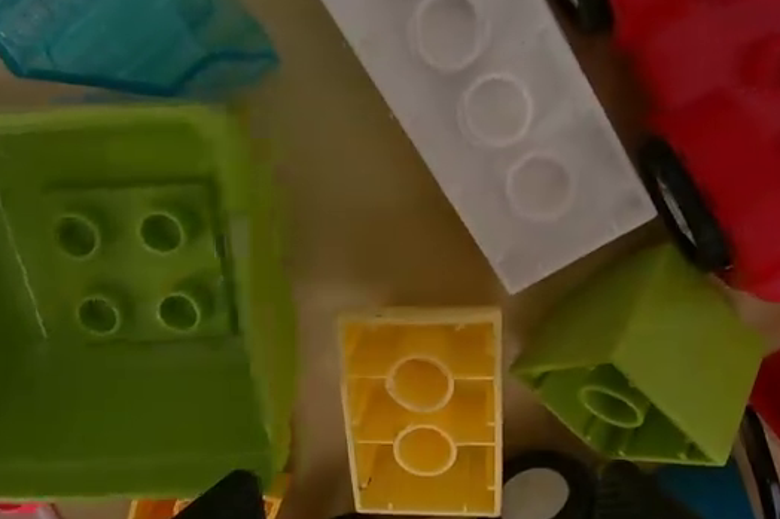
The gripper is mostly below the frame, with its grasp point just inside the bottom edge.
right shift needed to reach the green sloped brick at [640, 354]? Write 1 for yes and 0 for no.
1
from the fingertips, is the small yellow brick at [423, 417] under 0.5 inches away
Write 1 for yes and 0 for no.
0
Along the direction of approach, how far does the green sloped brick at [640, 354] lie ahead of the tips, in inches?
~0.8 inches
